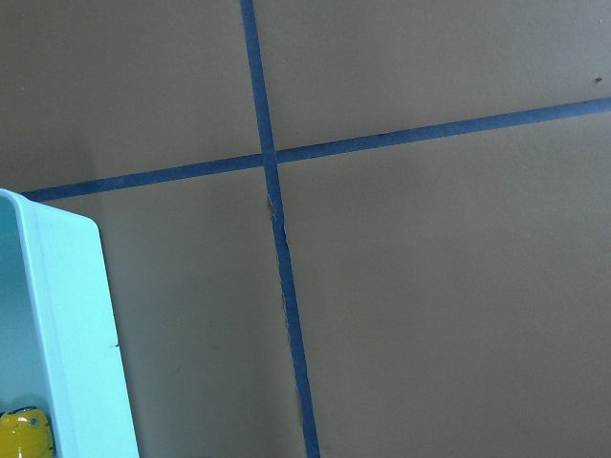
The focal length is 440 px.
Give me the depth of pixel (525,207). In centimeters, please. It's about 33 cm away.
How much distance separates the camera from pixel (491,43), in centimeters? Roughly 34 cm from the viewpoint.
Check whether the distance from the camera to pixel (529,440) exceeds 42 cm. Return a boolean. False
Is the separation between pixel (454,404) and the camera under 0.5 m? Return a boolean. True
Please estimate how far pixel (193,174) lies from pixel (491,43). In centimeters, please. That's roughly 25 cm.
